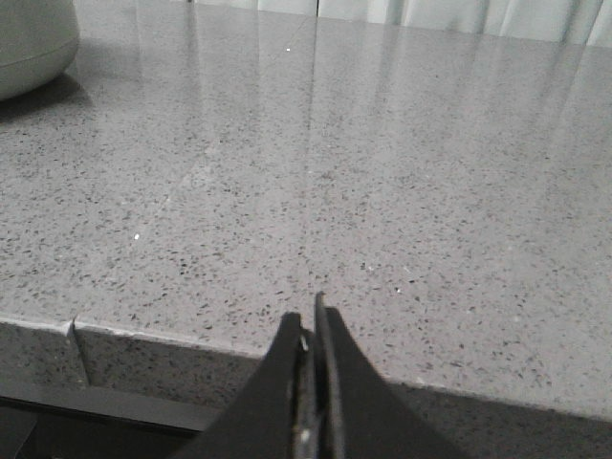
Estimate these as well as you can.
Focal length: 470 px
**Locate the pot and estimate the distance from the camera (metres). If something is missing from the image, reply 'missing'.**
(x=33, y=43), 0.33 m

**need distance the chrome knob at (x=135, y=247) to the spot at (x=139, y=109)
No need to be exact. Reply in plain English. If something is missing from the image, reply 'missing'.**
missing

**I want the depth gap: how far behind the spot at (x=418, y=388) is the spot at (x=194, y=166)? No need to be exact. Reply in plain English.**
The spot at (x=194, y=166) is more remote from the camera than the spot at (x=418, y=388) by 0.12 m.

